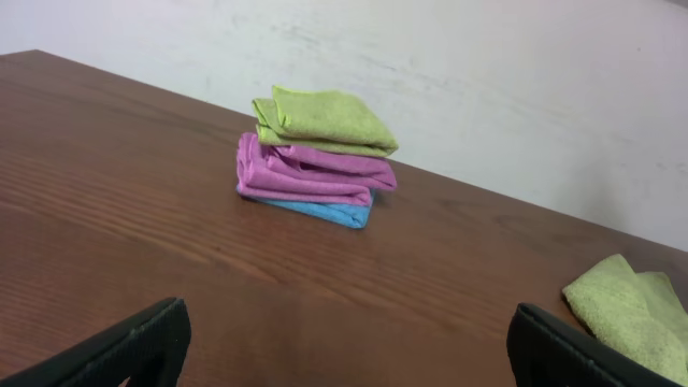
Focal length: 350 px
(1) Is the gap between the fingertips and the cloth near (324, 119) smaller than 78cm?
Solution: yes
